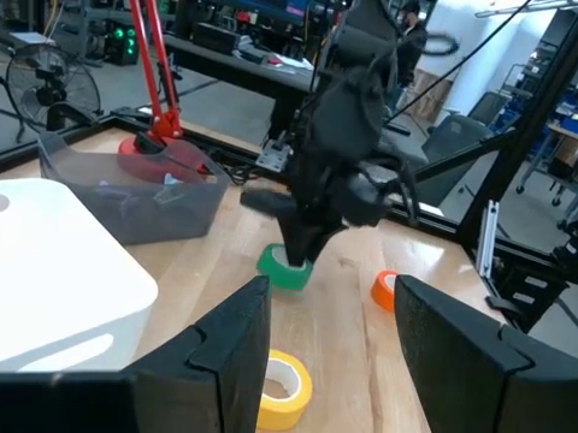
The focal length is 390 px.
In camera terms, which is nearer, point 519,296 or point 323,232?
point 323,232

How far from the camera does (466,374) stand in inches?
2.73

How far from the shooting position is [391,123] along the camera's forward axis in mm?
1323

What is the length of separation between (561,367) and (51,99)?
277.5 centimetres

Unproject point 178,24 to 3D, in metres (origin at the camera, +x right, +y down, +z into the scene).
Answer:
(-0.296, -0.517, 1.052)

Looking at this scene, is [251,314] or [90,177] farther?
[90,177]

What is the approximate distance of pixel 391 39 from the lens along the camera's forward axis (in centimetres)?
40.3

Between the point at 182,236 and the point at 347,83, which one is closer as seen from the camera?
the point at 347,83

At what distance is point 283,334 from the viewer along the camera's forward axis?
40.1 cm

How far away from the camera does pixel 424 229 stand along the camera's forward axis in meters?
0.776

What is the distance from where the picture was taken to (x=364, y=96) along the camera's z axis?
0.337m

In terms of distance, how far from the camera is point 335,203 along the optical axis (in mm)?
401

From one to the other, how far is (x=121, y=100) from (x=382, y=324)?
3676 millimetres

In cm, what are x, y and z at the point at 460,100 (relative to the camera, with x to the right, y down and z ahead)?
(218.4, -147.9, 492.2)

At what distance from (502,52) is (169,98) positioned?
5.177 m

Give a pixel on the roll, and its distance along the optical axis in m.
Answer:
(287, 270), 0.450 m

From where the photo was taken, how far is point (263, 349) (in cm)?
9.2

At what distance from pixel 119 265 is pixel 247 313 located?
0.819 feet
